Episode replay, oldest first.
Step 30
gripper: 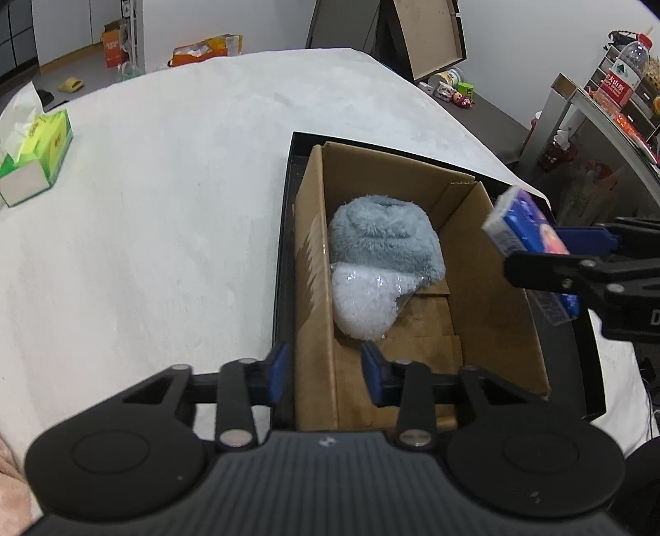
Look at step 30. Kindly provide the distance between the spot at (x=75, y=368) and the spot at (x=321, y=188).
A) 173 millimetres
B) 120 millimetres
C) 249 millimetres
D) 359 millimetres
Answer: C) 249 millimetres
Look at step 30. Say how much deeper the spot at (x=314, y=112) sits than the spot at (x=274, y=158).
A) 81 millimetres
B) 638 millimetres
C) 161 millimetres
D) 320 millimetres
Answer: A) 81 millimetres
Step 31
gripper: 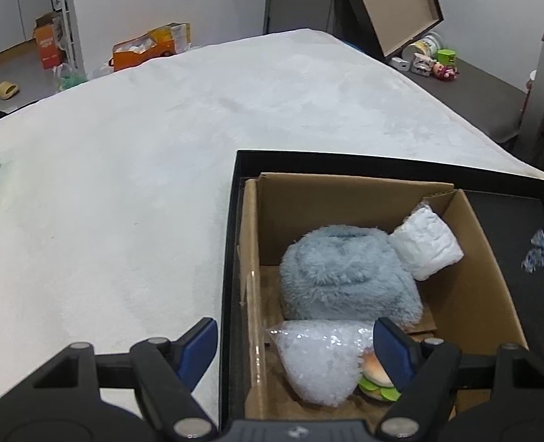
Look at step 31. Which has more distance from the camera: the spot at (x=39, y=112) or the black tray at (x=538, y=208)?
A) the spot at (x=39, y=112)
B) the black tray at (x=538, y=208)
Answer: A) the spot at (x=39, y=112)
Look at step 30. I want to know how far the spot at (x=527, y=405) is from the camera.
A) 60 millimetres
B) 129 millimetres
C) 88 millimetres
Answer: A) 60 millimetres
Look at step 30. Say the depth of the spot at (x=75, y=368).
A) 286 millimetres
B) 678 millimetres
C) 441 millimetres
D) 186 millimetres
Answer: D) 186 millimetres
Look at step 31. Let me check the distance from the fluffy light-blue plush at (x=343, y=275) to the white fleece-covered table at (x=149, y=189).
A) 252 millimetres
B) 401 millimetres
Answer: A) 252 millimetres
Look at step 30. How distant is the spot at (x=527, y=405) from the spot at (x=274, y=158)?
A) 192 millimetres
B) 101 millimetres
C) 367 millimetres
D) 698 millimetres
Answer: C) 367 millimetres
